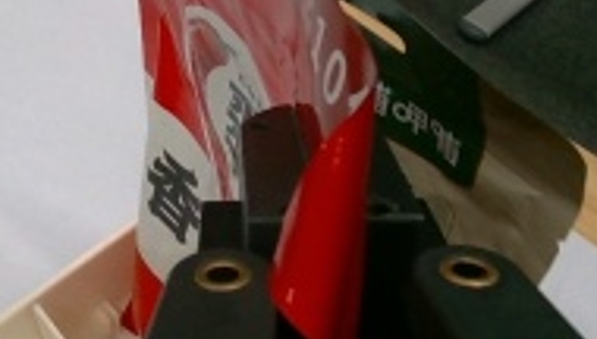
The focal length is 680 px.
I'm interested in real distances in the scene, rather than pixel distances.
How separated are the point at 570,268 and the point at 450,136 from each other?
0.668 ft

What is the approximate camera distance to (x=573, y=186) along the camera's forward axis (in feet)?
0.502

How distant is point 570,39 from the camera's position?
5.008 feet

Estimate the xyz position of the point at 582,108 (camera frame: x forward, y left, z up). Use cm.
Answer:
(140.8, -56.8, 12.6)

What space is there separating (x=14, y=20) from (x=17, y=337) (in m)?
0.216

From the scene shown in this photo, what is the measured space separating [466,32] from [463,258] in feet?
4.797

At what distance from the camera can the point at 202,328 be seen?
6.6 centimetres

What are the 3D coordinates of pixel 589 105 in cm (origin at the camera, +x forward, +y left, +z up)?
(141.4, -58.3, 13.2)

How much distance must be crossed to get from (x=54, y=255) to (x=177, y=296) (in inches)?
9.80

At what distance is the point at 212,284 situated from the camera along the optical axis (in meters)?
0.073

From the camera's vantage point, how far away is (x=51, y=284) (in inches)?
9.25

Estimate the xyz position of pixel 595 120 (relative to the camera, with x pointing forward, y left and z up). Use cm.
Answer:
(139.4, -58.6, 9.9)

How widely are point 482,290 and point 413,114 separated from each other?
11.3 cm

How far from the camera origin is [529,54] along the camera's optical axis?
147.4cm

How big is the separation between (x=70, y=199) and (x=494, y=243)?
20.9cm

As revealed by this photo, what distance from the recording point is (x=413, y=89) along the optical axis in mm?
176

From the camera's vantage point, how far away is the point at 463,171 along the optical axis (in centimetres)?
17.6

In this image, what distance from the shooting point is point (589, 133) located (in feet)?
4.489
